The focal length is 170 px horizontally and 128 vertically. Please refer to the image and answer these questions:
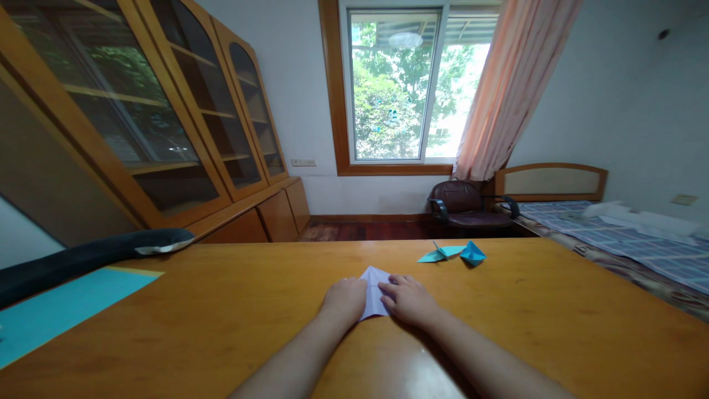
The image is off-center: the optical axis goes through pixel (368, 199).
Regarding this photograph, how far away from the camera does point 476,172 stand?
62.75 inches

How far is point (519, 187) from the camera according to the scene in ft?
5.784

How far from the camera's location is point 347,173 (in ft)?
5.735

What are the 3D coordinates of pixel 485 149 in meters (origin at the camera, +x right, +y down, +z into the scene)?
(1.055, -0.597, 1.559)

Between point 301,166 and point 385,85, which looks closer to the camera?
point 301,166

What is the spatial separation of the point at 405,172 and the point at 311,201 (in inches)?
43.21

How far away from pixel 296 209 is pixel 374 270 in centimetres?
132.2

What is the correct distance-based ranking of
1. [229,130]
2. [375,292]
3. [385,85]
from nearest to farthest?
[375,292] → [229,130] → [385,85]

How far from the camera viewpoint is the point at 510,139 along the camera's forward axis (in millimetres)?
1523

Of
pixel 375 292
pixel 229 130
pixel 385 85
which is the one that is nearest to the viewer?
pixel 375 292

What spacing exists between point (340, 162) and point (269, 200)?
2.696 feet

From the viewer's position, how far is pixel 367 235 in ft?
5.722

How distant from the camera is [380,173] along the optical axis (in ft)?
5.970

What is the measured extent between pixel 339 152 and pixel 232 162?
1106 mm

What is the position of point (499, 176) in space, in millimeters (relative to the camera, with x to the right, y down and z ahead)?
(1250, -293, 1650)

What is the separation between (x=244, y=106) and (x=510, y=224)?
219.4cm

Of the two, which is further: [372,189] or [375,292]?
[372,189]

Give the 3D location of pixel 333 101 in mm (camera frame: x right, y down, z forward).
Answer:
(-294, -1074, 1430)

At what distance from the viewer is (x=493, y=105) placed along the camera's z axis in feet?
4.575

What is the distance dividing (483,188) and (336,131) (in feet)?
5.225

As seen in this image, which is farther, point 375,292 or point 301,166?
point 301,166

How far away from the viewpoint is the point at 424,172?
6.237ft

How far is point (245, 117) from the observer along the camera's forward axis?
1.132m
